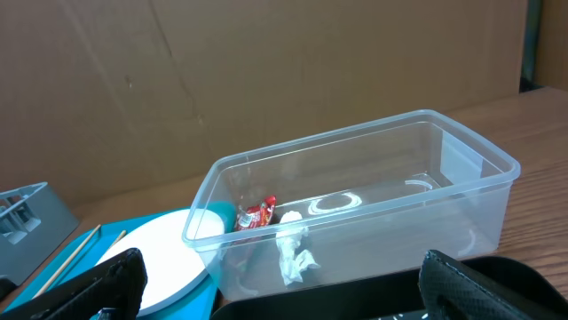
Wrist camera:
Check: the white tissue at pixel (295, 265) lies to the left of the end effector? True or false?
Answer: False.
What's the along-axis gap between the gripper tips and the white tissue at pixel (295, 265), in centimeters?
Answer: About 14.8 centimetres.
Up or down in my own frame, to aim at the white tissue at pixel (295, 265)?
Answer: Down.
